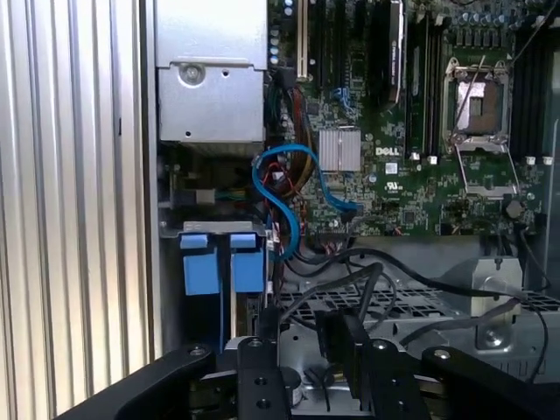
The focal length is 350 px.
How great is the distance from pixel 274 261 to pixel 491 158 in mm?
280

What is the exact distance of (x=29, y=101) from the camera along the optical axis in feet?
1.123

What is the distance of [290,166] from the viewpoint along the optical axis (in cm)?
31.0

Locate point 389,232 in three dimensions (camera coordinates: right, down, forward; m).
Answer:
(0.120, 0.019, 0.376)

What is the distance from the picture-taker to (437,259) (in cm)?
40.5

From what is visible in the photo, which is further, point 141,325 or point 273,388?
point 141,325

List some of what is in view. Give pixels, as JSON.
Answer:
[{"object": "blue cable", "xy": [283, 207]}]

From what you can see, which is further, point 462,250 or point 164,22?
point 462,250

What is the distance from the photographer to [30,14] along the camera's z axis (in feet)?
1.109

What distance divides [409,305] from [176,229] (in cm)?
24.0

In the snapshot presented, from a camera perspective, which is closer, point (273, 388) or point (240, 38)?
point (273, 388)

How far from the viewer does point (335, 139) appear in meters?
0.360

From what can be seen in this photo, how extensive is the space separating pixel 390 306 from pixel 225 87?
0.740 feet

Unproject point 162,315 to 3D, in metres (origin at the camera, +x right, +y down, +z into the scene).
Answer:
(-0.076, 0.066, 0.225)

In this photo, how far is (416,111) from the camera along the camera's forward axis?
14.02 inches

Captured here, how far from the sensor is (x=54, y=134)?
0.348 metres

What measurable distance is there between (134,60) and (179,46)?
189 millimetres

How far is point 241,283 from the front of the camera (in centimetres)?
22.8
